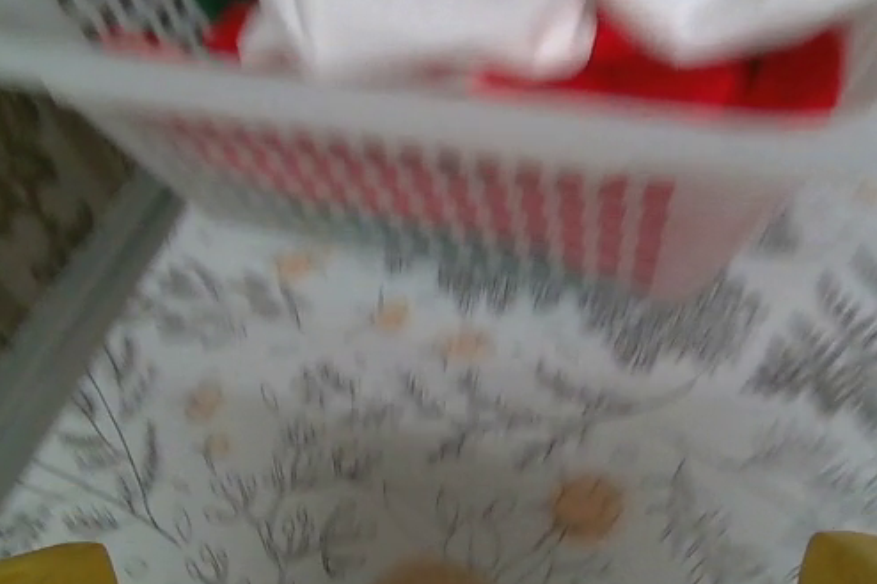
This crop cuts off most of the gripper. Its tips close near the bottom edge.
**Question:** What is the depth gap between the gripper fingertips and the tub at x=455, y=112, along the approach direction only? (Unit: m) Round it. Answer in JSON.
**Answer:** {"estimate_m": 0.08}

